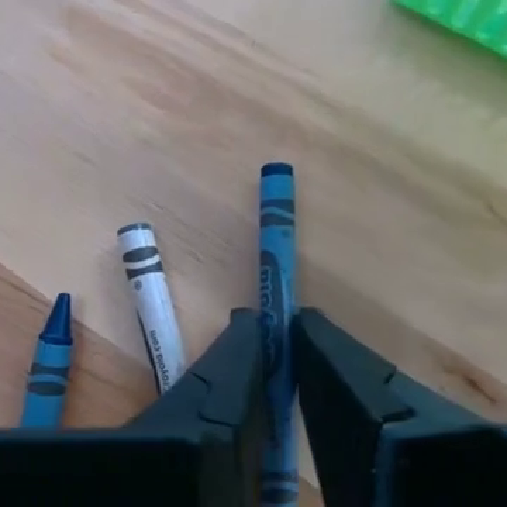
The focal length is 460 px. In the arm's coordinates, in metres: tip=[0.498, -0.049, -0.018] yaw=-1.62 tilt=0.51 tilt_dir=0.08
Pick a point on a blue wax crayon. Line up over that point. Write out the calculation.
Blue wax crayon: at (275, 268)
Spot straight below the gripper: (284, 330)
Gap right in the picture ≈ -0.002 m
Gap up in the picture ≈ 0.014 m
Picture right, in the arm's axes = (cos(yaw), sin(yaw)) = (cos(-1.62), sin(-1.62)) = (-0.049, -0.999)
Picture up, in the arm's axes = (-sin(yaw), cos(yaw)) = (0.999, -0.049)
Move = gap right × picture right + gap up × picture up = -0.002 × (-0.049, -0.999) + 0.014 × (0.999, -0.049) = (0.014, 0.001) m
New position = tip + move = (0.498, -0.049) + (0.014, 0.001) = (0.512, -0.048) m
Distance to move = √(0.014² + 0.001²) = 0.014 m
Already lined up (within 0.02 m)? 0.014 < 0.02, so yes
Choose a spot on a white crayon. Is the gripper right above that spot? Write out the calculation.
White crayon: at (149, 306)
Spot straight below the gripper: (284, 330)
Gap right in the picture ≈ -0.028 m
Gap up in the picture ≈ 0.006 m
Picture right, in the arm's axes = (cos(yaw), sin(yaw)) = (cos(-1.62), sin(-1.62)) = (-0.049, -0.999)
Picture up, in the arm's axes = (-sin(yaw), cos(yaw)) = (0.999, -0.049)
Move = gap right × picture right + gap up × picture up = -0.028 × (-0.049, -0.999) + 0.006 × (0.999, -0.049) = (0.007, 0.028) m
New position = tip + move = (0.498, -0.049) + (0.007, 0.028) = (0.505, -0.021) m
Distance to move = √(0.007² + 0.028²) = 0.029 m
Lined up (within 0.02 m)? 0.029 ≥ 0.02, so no
